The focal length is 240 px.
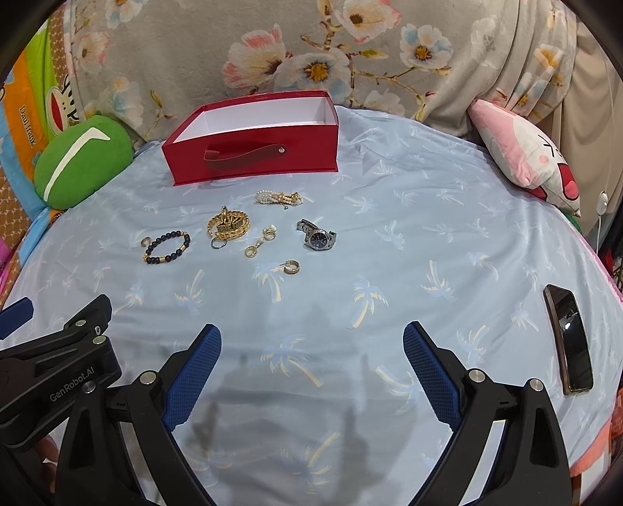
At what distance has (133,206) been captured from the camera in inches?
14.37

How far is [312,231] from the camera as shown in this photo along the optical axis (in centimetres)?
27.5

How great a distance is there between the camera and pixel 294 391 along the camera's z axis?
16.9 centimetres

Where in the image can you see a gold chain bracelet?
[228, 226]

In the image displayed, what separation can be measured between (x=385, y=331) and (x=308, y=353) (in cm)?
7.1

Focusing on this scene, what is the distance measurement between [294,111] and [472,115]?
0.544 meters

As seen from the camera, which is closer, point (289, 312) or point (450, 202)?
point (289, 312)

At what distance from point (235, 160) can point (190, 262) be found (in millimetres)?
191

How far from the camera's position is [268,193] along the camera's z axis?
336mm

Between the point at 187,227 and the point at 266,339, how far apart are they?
0.214m

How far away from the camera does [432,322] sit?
0.208 metres

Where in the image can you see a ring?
(219, 243)

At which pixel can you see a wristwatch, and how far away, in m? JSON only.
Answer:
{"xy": [316, 236], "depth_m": 0.274}

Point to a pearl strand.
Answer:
(278,199)

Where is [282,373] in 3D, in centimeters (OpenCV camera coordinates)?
(-2.5, 9.0, 18.0)

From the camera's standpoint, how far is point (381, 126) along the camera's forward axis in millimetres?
513

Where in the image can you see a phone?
[569, 339]

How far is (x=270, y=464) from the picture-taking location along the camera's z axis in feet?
0.415

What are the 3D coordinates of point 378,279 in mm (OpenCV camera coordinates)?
(69, 18, 247)

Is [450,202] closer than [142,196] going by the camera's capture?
Yes

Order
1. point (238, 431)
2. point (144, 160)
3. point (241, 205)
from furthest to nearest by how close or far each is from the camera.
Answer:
point (144, 160) → point (241, 205) → point (238, 431)

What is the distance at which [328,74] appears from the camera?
516mm
